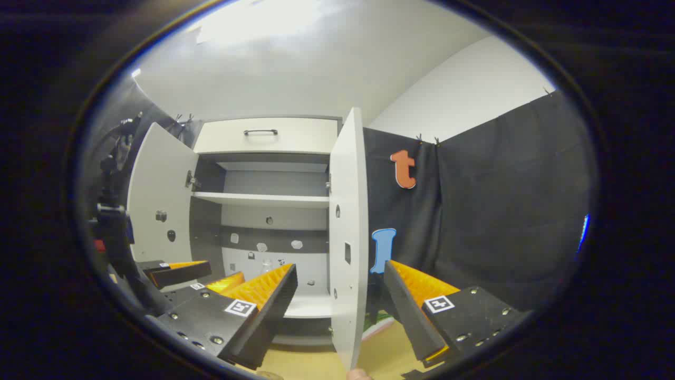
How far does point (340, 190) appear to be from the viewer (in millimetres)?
367

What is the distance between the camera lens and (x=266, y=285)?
0.099 m

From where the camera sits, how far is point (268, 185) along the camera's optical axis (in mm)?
689

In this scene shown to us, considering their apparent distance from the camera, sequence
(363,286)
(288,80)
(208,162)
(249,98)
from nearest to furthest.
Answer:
(363,286) < (208,162) < (288,80) < (249,98)

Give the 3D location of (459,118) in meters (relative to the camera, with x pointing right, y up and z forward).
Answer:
(1.039, 0.727, 1.030)

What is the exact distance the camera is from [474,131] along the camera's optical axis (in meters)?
0.797

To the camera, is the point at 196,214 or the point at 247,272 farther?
the point at 247,272

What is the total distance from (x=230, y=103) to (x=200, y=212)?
2.352 m

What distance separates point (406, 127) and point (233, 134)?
1.844 metres

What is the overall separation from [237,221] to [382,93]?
8.017ft

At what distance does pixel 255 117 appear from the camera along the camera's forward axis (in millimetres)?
495

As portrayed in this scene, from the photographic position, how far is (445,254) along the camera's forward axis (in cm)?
88.3

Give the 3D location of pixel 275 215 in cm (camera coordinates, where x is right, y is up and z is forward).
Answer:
(-26.5, -10.6, 68.0)

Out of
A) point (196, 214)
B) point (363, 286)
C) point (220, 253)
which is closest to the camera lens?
point (363, 286)

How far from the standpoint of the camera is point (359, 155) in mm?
260

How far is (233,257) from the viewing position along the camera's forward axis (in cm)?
59.0

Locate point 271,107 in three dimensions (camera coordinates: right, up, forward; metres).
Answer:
(-1.013, 1.492, 2.126)

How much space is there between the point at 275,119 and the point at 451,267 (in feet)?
4.250

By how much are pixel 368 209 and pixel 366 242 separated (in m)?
0.660

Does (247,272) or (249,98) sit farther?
(249,98)

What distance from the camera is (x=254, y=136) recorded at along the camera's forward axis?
1.553 ft

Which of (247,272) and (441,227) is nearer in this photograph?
(247,272)

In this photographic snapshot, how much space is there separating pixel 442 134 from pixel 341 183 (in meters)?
1.394
